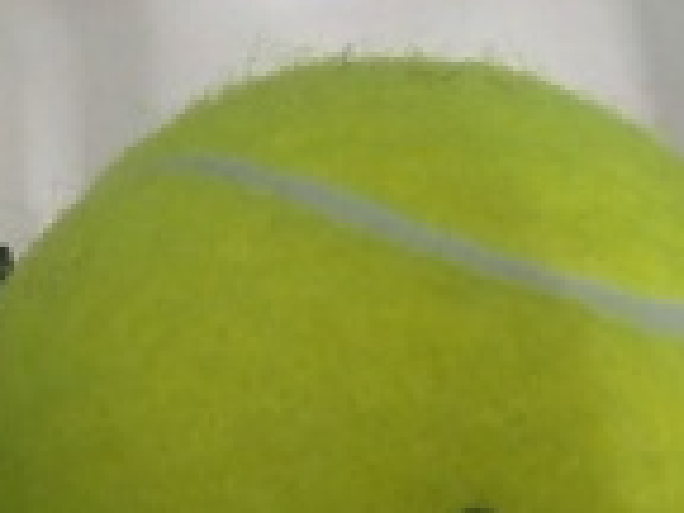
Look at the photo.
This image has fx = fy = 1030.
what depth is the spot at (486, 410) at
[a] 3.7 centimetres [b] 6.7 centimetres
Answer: b
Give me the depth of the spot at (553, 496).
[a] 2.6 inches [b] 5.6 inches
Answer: a
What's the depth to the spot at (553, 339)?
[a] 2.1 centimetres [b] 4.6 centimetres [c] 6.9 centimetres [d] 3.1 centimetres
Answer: c
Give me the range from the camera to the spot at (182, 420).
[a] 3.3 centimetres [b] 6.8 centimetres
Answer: b
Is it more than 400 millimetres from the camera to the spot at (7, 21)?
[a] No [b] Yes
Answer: a
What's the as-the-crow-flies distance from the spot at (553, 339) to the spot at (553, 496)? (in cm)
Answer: 1.0 centimetres.
